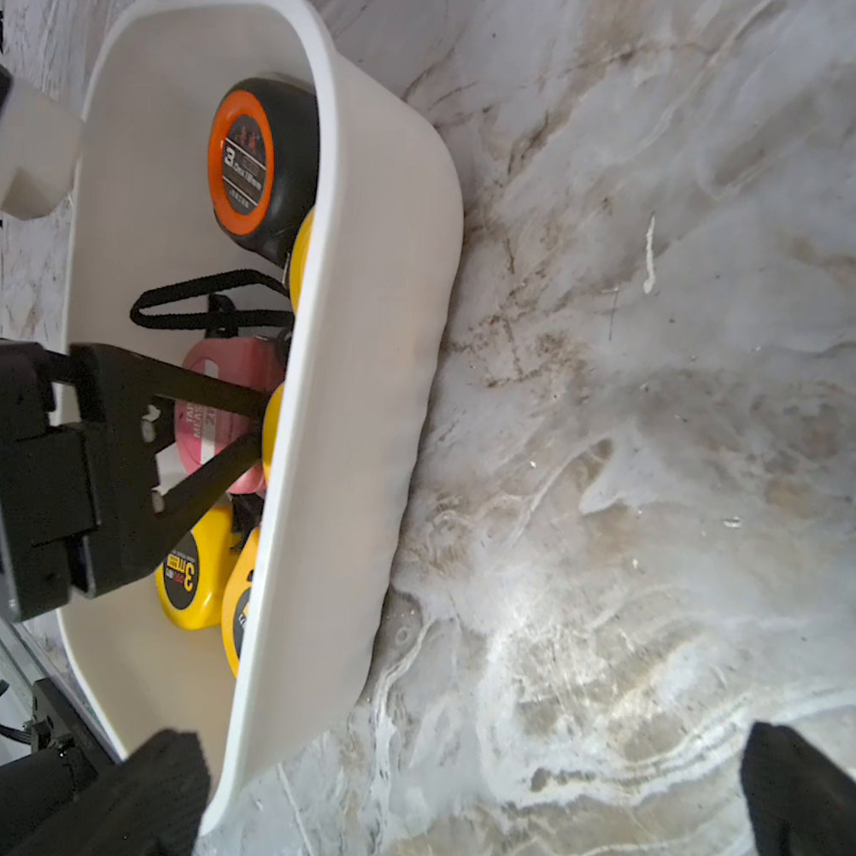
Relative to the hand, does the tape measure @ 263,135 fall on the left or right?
Left.
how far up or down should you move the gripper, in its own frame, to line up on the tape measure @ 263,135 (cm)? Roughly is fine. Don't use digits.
Eight centimetres up.
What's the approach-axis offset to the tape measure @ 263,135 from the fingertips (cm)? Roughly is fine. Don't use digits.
Fifteen centimetres.
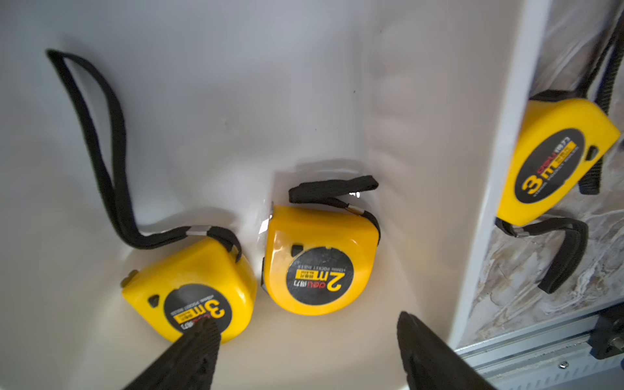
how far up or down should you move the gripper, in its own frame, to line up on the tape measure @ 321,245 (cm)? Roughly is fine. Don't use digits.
Two centimetres up.
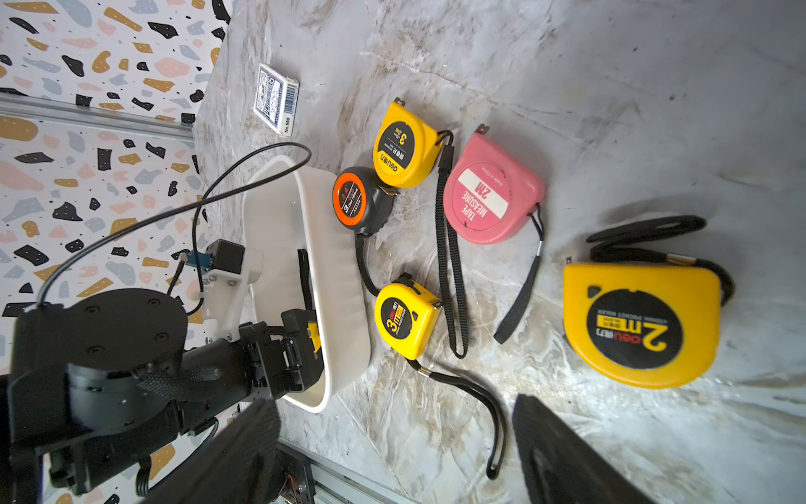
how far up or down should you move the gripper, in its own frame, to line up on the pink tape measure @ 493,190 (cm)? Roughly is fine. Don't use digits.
Four centimetres up.
